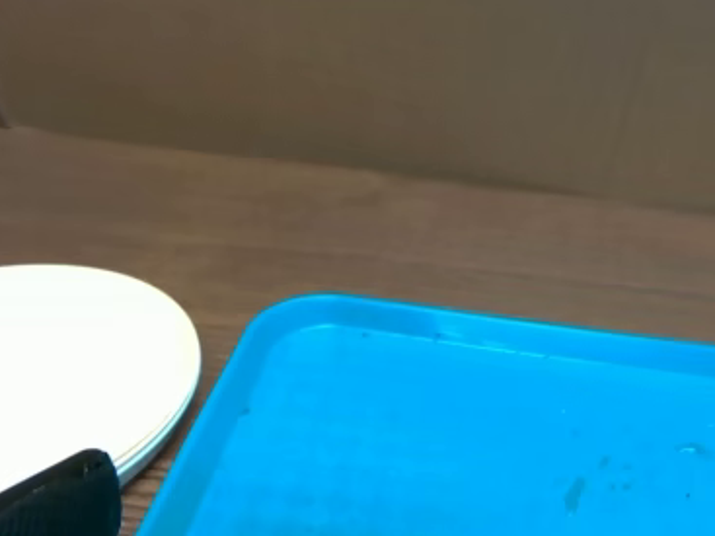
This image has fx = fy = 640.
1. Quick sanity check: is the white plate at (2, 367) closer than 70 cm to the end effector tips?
yes
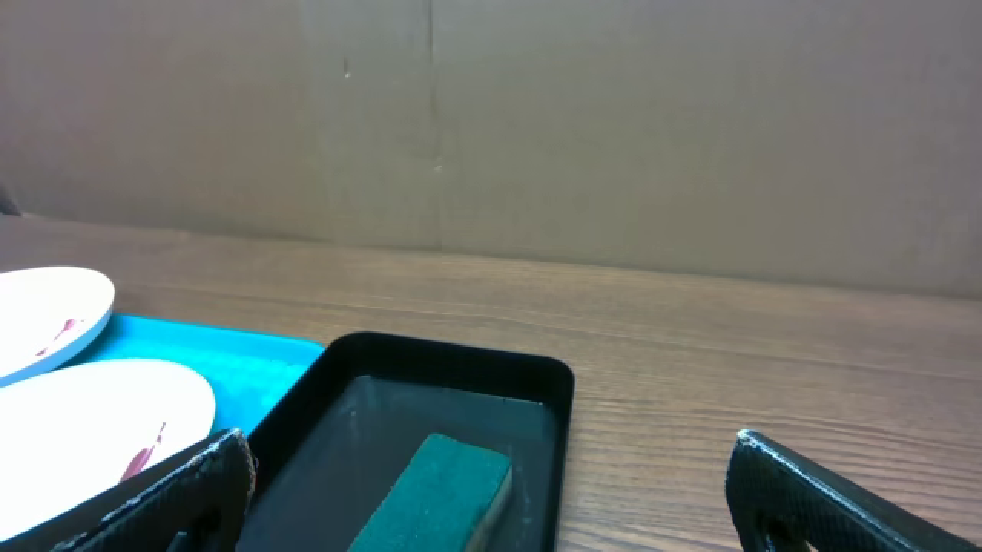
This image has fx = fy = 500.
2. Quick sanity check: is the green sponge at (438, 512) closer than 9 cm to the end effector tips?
no
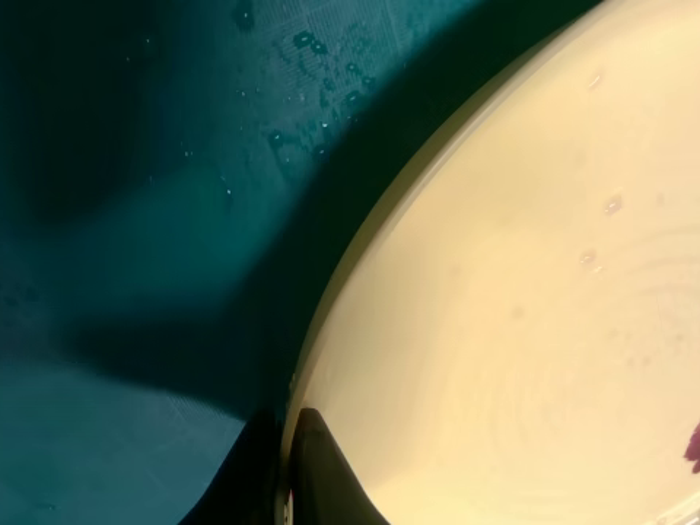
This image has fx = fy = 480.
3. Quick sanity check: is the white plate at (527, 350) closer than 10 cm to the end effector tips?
yes
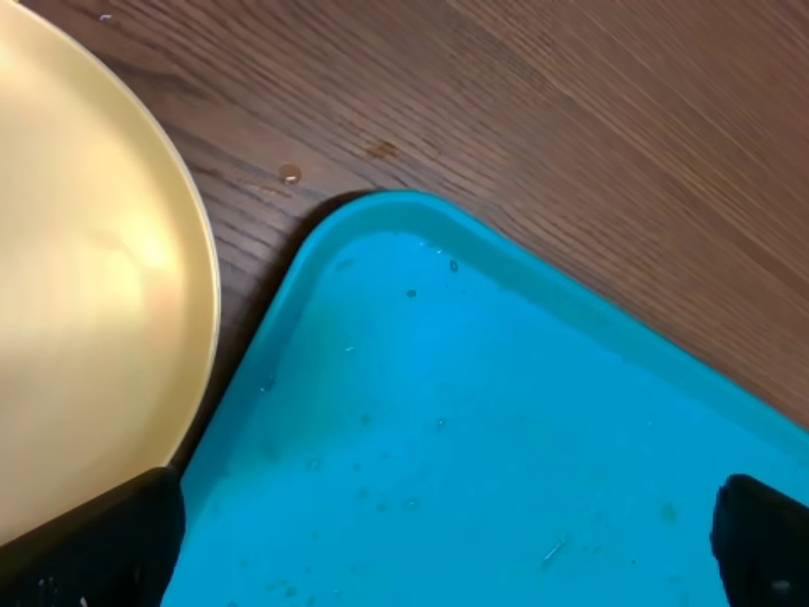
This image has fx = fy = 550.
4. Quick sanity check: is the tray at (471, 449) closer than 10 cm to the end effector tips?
no
